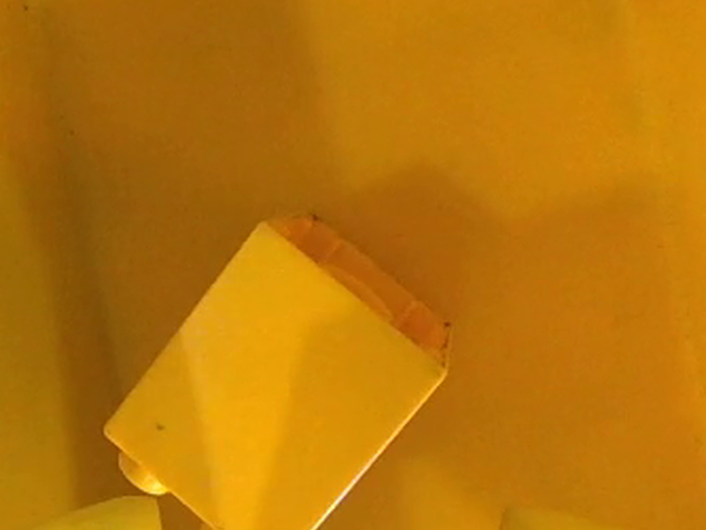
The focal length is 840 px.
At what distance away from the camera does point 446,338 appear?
134 millimetres

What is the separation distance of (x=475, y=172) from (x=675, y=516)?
6.5cm

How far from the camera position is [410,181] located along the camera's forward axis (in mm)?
140

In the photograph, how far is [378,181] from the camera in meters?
0.140

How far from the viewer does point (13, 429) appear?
0.392 ft

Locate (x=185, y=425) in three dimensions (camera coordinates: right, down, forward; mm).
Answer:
(-23, 22, 116)

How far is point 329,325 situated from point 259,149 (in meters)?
0.044

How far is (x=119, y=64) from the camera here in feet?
0.471

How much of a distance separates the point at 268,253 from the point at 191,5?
0.055m

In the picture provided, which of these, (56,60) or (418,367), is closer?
(418,367)

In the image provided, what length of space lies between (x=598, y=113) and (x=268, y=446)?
0.240 feet

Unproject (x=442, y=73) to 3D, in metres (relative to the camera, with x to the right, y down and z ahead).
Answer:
(0.015, -0.032, 0.137)

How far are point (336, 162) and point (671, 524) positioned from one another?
0.082 meters

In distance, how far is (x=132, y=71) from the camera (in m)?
0.144

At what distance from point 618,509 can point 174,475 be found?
7.4 centimetres

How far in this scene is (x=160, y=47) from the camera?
0.142 meters

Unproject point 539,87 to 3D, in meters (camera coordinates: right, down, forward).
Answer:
(0.030, -0.029, 0.135)

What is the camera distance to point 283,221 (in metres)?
0.121

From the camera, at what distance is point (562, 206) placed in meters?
0.137

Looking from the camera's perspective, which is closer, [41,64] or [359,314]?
[359,314]

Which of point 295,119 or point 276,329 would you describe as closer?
point 276,329
